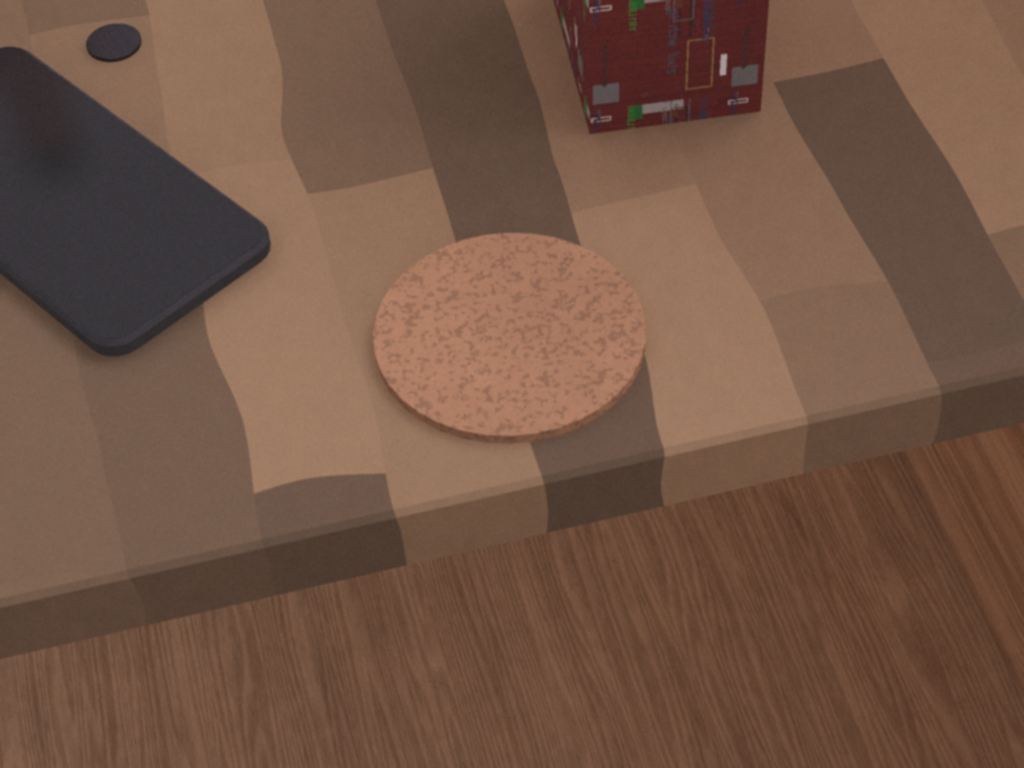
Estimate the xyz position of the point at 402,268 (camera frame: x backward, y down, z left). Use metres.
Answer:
(-0.704, -0.040, 0.038)

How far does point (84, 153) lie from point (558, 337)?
0.192 metres

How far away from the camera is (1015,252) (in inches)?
27.52

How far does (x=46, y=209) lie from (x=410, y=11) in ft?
0.552

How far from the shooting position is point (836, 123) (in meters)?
0.744

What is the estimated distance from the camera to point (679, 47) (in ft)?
2.360

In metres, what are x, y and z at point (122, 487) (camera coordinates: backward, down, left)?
(-0.646, 0.033, 0.123)

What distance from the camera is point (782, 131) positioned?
29.23 inches

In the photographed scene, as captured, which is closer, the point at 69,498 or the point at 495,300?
the point at 69,498

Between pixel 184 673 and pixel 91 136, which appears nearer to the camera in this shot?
pixel 91 136

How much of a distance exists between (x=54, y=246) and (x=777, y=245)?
0.820ft

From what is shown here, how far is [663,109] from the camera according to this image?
29.14 inches

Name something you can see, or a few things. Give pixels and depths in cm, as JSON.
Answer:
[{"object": "coaster", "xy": [509, 338], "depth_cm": 67.6}]

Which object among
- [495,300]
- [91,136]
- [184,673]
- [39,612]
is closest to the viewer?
[39,612]

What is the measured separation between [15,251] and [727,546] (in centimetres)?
94.2

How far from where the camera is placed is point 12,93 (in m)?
0.758

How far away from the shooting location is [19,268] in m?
0.699

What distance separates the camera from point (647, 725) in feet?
4.814
